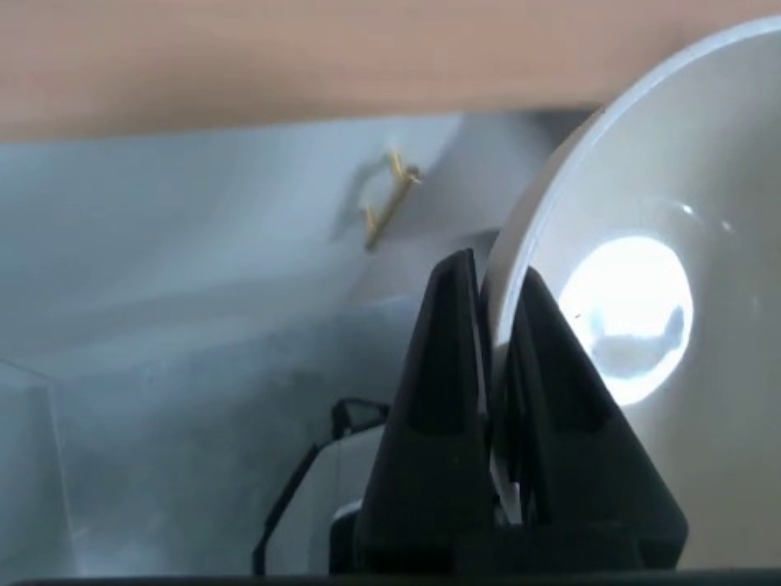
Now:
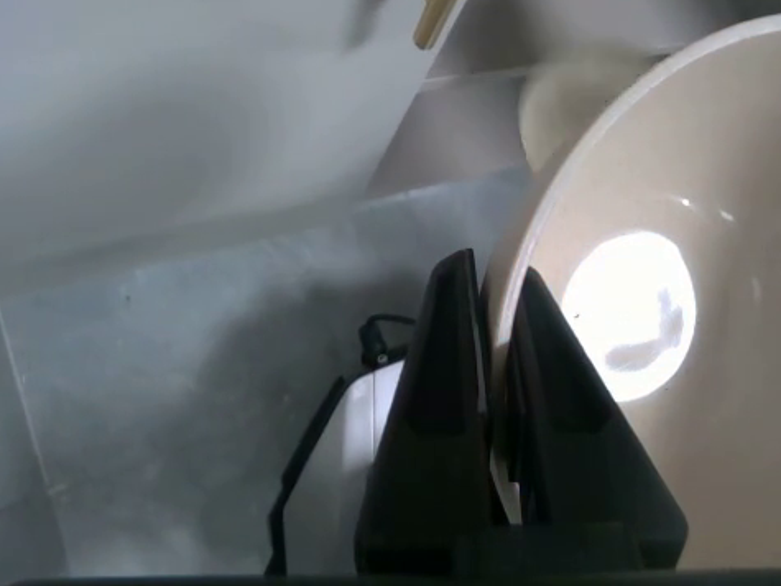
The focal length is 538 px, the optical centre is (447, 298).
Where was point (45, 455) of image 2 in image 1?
[71, 505]
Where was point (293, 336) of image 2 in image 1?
[279, 413]
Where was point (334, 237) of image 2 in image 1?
[317, 334]
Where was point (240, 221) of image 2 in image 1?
[249, 327]
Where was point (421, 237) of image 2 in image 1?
[387, 335]
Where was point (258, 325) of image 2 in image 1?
[252, 403]
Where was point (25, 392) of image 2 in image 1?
[61, 453]
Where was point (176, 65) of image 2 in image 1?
[239, 267]
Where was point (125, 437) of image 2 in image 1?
[137, 492]
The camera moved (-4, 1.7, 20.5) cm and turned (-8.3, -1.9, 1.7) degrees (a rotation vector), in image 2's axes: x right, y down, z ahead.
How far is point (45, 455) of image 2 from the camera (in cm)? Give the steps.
Same point in image 1: (71, 505)
Lens distortion: small
With the camera's turn undone = (71, 505) rotated by (8.3, 1.9, -1.7) degrees = (117, 426)
Shift in x = 117 - 45 = 72 px
Pixels from centre = 117 - 447 = -330 px
Depth = (focal length × move right - pixels from centre × move ahead) / shift = (538 × (-4) - (-330) × 20.5) / 72 = (-2152 - (-6765)) / 72 = 4613 / 72 = 64.1 cm
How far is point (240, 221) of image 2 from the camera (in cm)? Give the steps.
Same point in image 1: (249, 327)
Lens distortion: small
With the camera's turn undone = (249, 327) rotated by (8.3, 1.9, -1.7) degrees = (268, 255)
Shift in y = 255 - 221 = 34 px
Pixels from centre = 255 - 298 = -43 px
Depth = (focal length × move down - pixels from centre × move ahead) / shift = (538 × 1.7 - (-43) × 20.5) / 34 = (914.6 - (-881.5)) / 34 = 1796.1 / 34 = 52.8 cm
